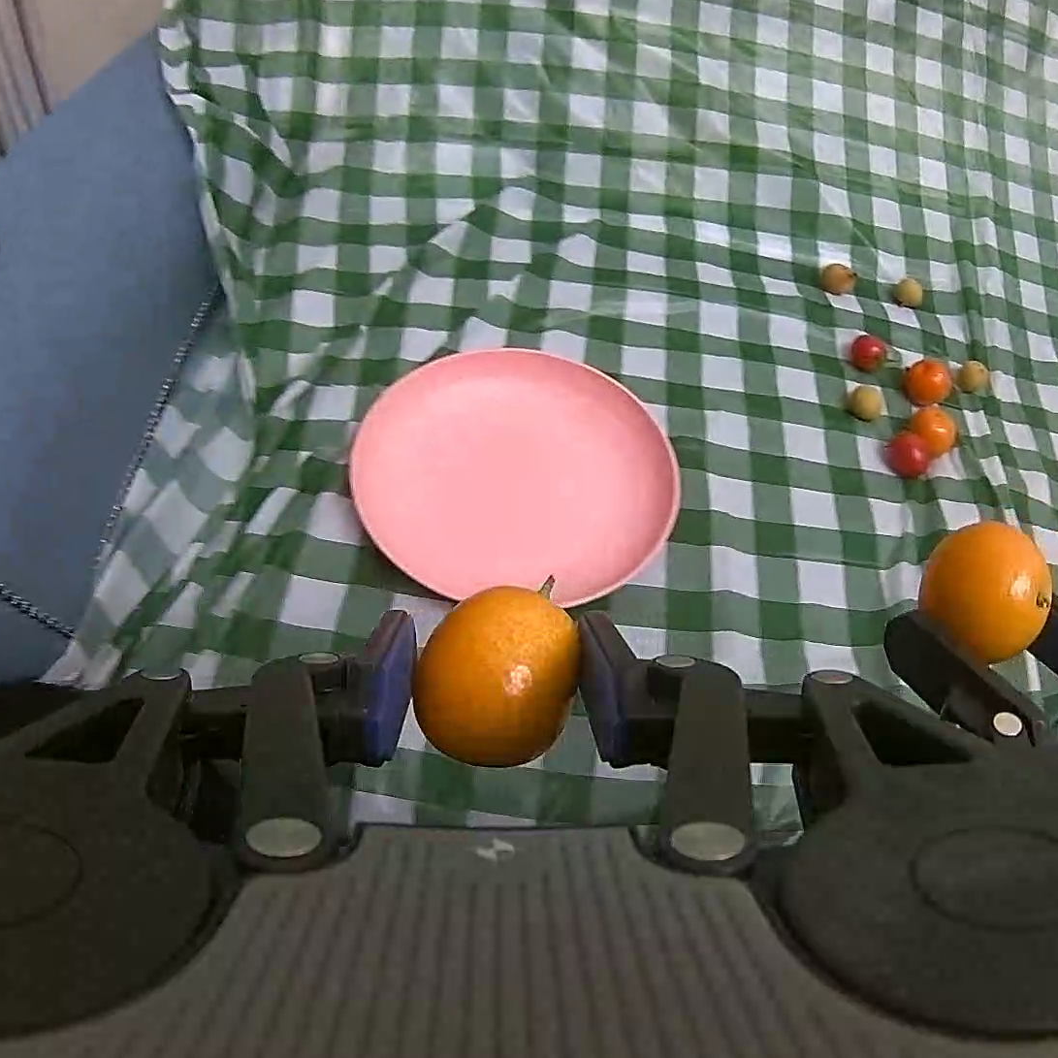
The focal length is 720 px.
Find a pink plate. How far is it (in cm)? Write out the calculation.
Location: (499, 464)
Edge pixels: (350, 465), (679, 486)
Apparent span = √((679 − 350)² + (486 − 465)²) = 330 px
Physical span ≈ 19.9 cm
Distance = focal length × physical span ÷ apparent span = 720 × 19.9 ÷ 330 = 43.4 cm
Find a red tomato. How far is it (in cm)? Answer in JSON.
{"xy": [909, 459], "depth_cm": 45.9}
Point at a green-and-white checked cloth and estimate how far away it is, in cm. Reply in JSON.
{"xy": [580, 79], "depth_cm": 61.1}
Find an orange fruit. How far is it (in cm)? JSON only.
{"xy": [984, 591], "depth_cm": 14.1}
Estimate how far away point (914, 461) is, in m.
0.46
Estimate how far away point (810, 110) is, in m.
0.60
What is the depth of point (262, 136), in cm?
53.3
